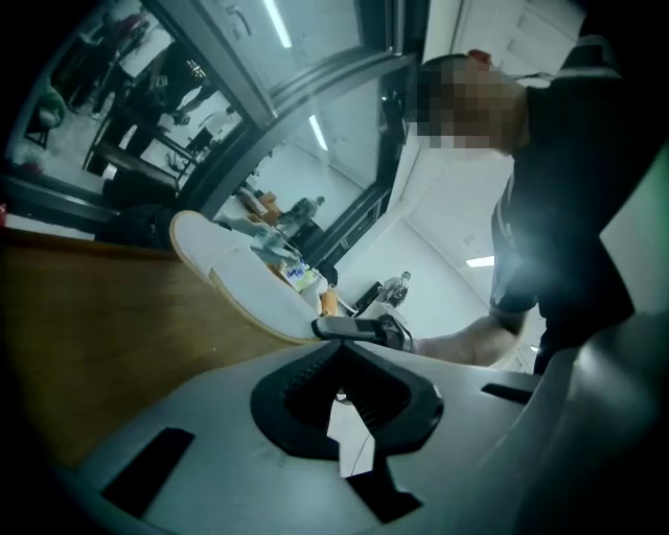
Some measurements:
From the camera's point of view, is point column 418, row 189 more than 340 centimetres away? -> No.
